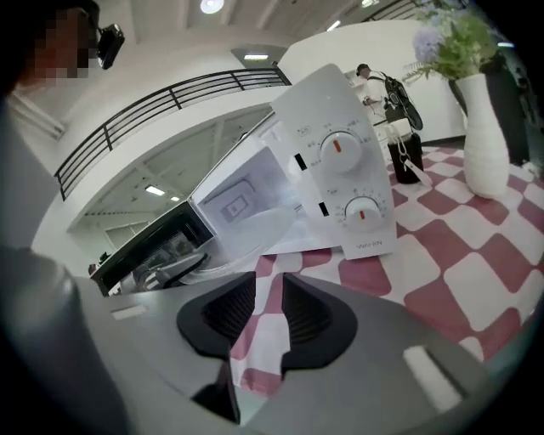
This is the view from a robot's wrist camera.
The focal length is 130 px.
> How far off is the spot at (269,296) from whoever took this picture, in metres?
0.221 m
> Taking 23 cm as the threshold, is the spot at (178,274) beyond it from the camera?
No
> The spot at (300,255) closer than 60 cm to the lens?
Yes
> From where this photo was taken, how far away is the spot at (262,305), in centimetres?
21.2 cm
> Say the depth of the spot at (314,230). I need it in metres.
0.220 m
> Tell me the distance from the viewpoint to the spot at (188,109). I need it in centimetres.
149.6 cm
